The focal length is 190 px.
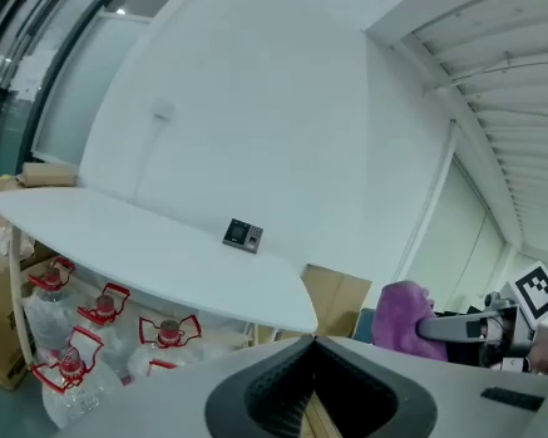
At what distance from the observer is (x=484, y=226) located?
1940 mm

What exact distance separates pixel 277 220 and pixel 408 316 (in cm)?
96.8

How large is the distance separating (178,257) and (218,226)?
0.537 meters

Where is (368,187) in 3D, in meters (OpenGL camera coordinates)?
(0.646, 0.237, -1.223)

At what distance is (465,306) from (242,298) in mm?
4263

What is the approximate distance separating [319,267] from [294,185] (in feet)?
1.864

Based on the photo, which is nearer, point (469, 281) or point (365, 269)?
point (365, 269)

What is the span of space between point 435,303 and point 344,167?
2.424 m

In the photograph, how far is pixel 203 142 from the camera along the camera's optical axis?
99.8 centimetres

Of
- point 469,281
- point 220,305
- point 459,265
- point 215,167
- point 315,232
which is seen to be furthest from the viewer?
point 469,281

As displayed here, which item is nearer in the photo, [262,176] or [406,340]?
[406,340]

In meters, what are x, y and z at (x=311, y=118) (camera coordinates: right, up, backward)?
(0.206, 0.611, -1.086)

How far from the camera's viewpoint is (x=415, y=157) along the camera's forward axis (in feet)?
4.204

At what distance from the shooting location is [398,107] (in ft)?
3.892

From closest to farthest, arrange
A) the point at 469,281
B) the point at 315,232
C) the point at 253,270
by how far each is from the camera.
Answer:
the point at 253,270, the point at 315,232, the point at 469,281

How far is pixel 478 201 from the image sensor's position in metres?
1.802

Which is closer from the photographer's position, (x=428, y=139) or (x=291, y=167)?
(x=291, y=167)

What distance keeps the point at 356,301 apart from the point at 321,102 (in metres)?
1.470

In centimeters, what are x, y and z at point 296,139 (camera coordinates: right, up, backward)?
(12.1, 46.5, -108.8)

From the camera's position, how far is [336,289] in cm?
126.5

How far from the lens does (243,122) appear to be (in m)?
1.021

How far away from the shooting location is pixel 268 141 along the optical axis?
1060mm

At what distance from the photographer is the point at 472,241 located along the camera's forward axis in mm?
1888
